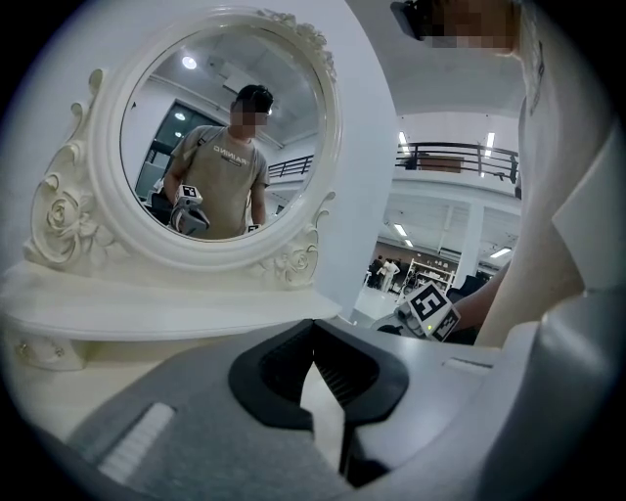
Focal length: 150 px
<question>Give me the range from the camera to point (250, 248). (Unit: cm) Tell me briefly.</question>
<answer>Approximately 29.7 cm.</answer>
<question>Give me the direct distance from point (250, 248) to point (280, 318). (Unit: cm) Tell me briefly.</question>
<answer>~15.6 cm</answer>
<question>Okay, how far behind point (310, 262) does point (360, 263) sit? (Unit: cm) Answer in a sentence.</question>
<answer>My estimate is 34.3 cm.</answer>
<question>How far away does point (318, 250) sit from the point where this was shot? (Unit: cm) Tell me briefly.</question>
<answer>Depth: 47.8 cm.</answer>
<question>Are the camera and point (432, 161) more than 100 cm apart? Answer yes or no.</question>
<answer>yes</answer>
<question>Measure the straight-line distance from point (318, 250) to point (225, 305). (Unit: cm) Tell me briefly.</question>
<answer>roughly 31.4 cm</answer>
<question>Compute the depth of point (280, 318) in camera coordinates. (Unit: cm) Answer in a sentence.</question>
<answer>It's roughly 27.0 cm from the lens.</answer>
